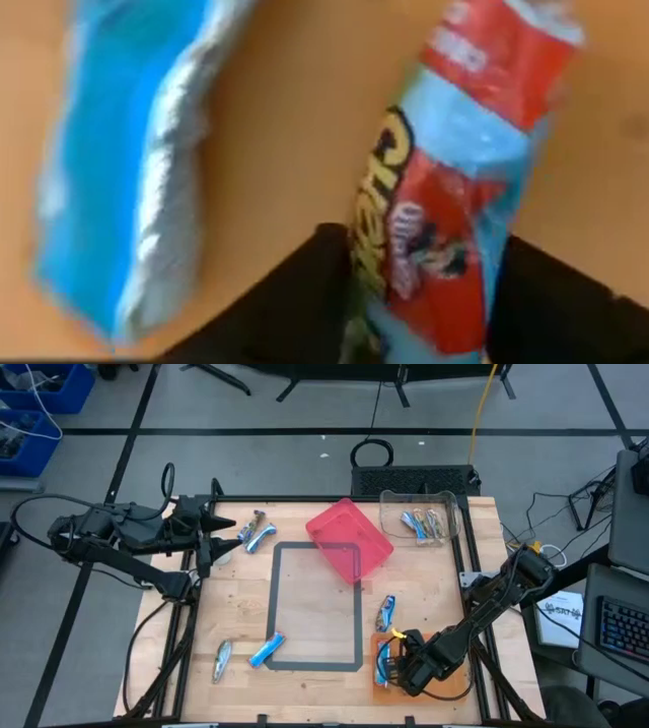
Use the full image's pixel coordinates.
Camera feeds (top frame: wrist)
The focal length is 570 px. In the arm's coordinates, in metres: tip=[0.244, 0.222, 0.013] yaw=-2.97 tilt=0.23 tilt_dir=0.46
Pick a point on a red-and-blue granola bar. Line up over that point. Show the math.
Red-and-blue granola bar: at (466, 165)
Where the gripper would land: (409, 245)
Offset right in the image ≈ 0.009 m
Offset up in the image ≈ 0.027 m
Image right, in the arm's axes = (cos(yaw), sin(yaw)) = (cos(-2.97), sin(-2.97)) = (-0.985, -0.171)
Image up, in the arm's axes = (-sin(yaw), cos(yaw)) = (0.171, -0.985)
Move = offset right × image right + offset up × image up = 0.009 × (-0.985, -0.171) + 0.027 × (0.171, -0.985) = (-0.004, -0.028) m
New position = tip + move = (0.244, 0.222) + (-0.004, -0.028) = (0.240, 0.194) m
Length of the move = √((-0.004)² + (-0.028)²) = 0.028 m
Lined up already (within 0.02 m)? 0.028 ≥ 0.02, so no
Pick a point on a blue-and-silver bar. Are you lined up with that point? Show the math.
Blue-and-silver bar: at (151, 59)
Where the gripper would land: (409, 245)
Offset right in the image ≈ -0.045 m
Offset up in the image ≈ 0.036 m
Image right, in the arm's axes = (cos(yaw), sin(yaw)) = (cos(-2.97), sin(-2.97)) = (-0.985, -0.171)
Image up, in the arm's axes = (-sin(yaw), cos(yaw)) = (0.171, -0.985)
Move = offset right × image right + offset up × image up = -0.045 × (-0.985, -0.171) + 0.036 × (0.171, -0.985) = (0.050, -0.028) m
New position = tip + move = (0.244, 0.222) + (0.050, -0.028) = (0.294, 0.194) m
Length of the move = √(0.050² + (-0.028)²) = 0.057 m
Lined up (within 0.02 m)? 0.057 ≥ 0.02, so no
